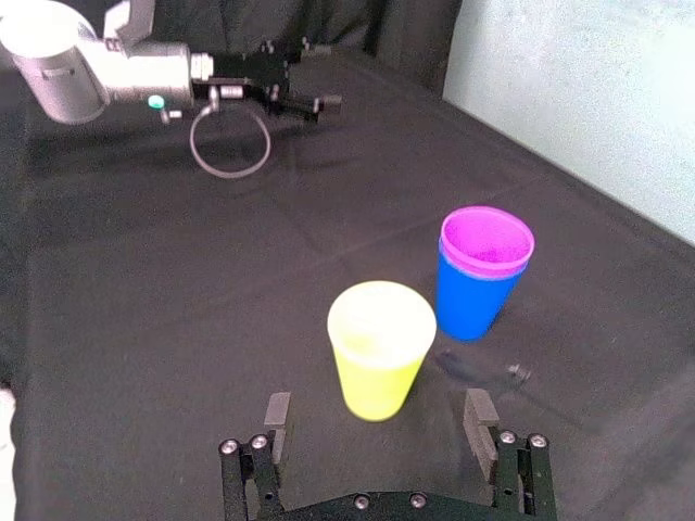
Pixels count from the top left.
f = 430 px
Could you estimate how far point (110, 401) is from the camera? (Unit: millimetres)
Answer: 302 mm
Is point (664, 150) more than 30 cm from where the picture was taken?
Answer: yes
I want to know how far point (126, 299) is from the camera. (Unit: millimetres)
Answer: 370 mm
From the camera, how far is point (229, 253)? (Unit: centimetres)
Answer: 41.6 cm
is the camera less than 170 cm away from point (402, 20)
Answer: yes
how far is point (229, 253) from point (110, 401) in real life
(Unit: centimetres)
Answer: 16.7 cm
